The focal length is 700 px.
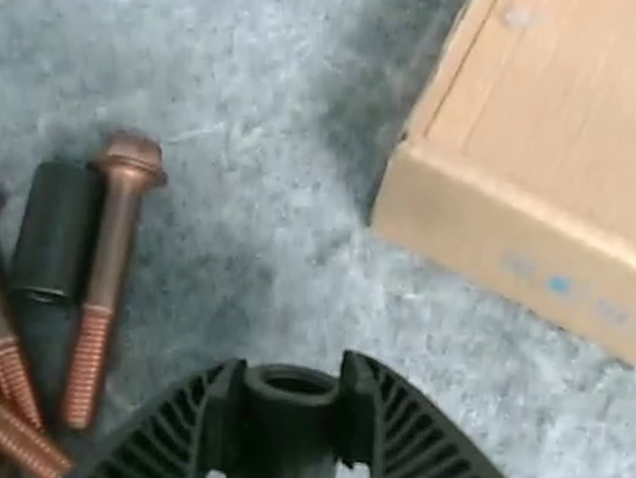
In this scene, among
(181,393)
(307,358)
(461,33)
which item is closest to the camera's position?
(181,393)

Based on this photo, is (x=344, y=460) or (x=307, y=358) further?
(x=307, y=358)

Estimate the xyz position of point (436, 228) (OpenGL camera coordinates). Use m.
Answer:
(0.027, 0.003, -0.162)

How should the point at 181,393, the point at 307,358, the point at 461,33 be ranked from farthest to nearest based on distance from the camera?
1. the point at 307,358
2. the point at 461,33
3. the point at 181,393

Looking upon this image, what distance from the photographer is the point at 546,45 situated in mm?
206

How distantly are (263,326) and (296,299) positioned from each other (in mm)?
11

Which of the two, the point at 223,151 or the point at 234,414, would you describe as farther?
the point at 223,151

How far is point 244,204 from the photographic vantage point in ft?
0.619

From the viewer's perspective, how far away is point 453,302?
0.181 metres

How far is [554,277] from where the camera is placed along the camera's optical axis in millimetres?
155

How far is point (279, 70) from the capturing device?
0.202 meters

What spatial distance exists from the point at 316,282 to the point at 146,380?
1.92 inches

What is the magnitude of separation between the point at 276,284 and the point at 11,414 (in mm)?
68

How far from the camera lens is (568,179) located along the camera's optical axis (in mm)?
192

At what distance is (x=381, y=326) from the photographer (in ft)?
0.586

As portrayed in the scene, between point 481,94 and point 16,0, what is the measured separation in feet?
0.450

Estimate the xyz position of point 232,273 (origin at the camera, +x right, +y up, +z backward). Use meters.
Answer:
(-0.022, -0.009, -0.182)

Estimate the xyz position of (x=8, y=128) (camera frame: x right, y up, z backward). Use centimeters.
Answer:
(-8.4, 3.0, -19.4)

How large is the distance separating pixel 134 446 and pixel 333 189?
0.106m

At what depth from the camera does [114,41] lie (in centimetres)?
20.3

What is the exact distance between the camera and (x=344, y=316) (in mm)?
179

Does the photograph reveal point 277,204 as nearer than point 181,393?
No

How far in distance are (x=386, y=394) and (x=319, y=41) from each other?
12.1cm
